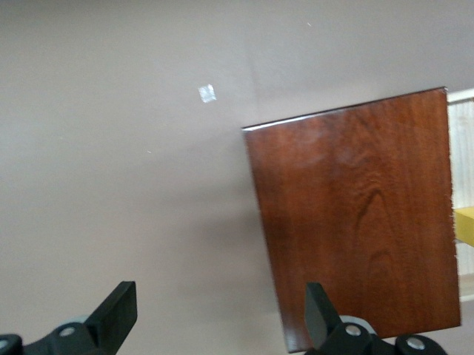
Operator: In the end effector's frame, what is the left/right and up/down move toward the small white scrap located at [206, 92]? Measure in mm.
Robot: 53 mm to the left, then 197 mm up
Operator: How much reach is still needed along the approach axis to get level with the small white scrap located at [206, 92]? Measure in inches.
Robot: 15.7 in
